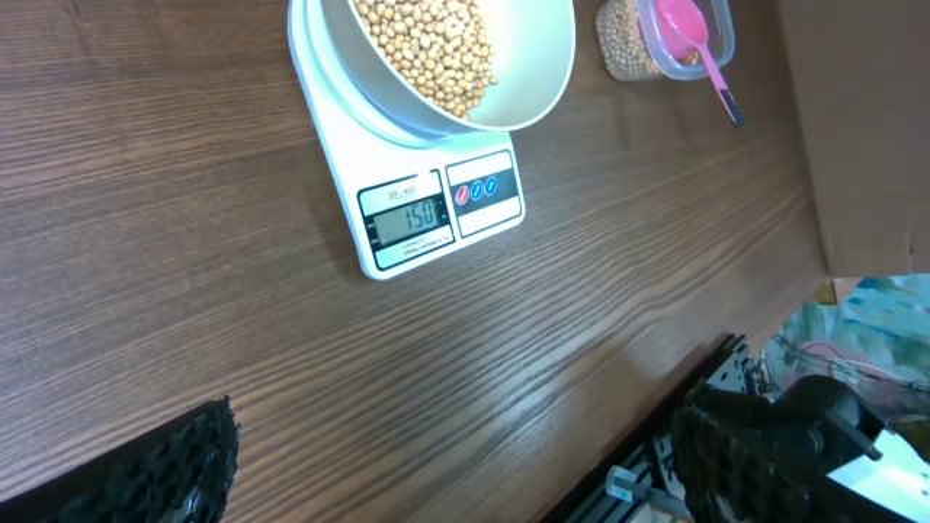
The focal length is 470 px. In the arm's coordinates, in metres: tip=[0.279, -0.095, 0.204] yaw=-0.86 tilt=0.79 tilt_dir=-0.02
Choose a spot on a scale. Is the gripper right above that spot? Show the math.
Scale: at (427, 186)
Spot straight below the gripper: (255, 348)
Error right in the image ≈ 0.104 m
Error up in the image ≈ 0.110 m
Image right, in the arm's axes = (cos(yaw), sin(yaw)) = (cos(-0.86), sin(-0.86)) = (0.652, -0.758)
Image up, in the arm's axes = (-sin(yaw), cos(yaw)) = (0.758, 0.652)
Move = error right · image right + error up · image up = 0.104 · (0.652, -0.758) + 0.110 · (0.758, 0.652) = (0.151, -0.007) m
Target = tip + move = (0.279, -0.095) + (0.151, -0.007) = (0.430, -0.102) m
Length of the move = √(0.151² + (-0.007)²) = 0.151 m
Lined up (within 0.02 m)? 0.151 ≥ 0.02, so no
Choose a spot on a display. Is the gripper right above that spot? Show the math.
Display: at (409, 220)
Spot straight below the gripper: (255, 348)
Error right in the image ≈ 0.092 m
Error up in the image ≈ 0.085 m
Image right, in the arm's axes = (cos(yaw), sin(yaw)) = (cos(-0.86), sin(-0.86)) = (0.652, -0.758)
Image up, in the arm's axes = (-sin(yaw), cos(yaw)) = (0.758, 0.652)
Move = error right · image right + error up · image up = 0.092 · (0.652, -0.758) + 0.085 · (0.758, 0.652) = (0.124, -0.014) m
Target = tip + move = (0.279, -0.095) + (0.124, -0.014) = (0.403, -0.109) m
Length of the move = √(0.124² + (-0.014)²) = 0.125 m
Lined up (within 0.02 m)? 0.125 ≥ 0.02, so no
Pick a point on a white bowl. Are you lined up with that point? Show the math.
White bowl: at (531, 23)
Spot straight below the gripper: (255, 348)
Error right in the image ≈ 0.154 m
Error up in the image ≈ 0.221 m
Image right, in the arm's axes = (cos(yaw), sin(yaw)) = (cos(-0.86), sin(-0.86)) = (0.652, -0.758)
Image up, in the arm's axes = (-sin(yaw), cos(yaw)) = (0.758, 0.652)
Move = error right · image right + error up · image up = 0.154 · (0.652, -0.758) + 0.221 · (0.758, 0.652) = (0.268, 0.027) m
Target = tip + move = (0.279, -0.095) + (0.268, 0.027) = (0.547, -0.068) m
Length of the move = √(0.268² + 0.027²) = 0.269 m
Lined up (within 0.02 m)? 0.269 ≥ 0.02, so no
